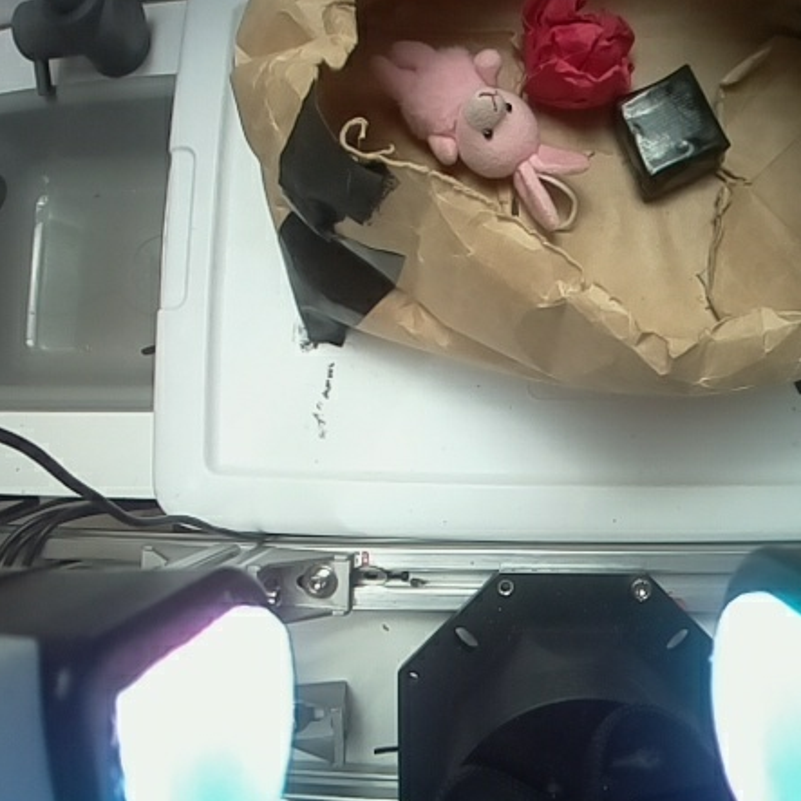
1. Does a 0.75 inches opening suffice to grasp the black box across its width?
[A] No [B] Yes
A
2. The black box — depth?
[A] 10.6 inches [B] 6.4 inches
A
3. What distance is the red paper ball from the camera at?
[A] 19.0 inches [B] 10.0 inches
B
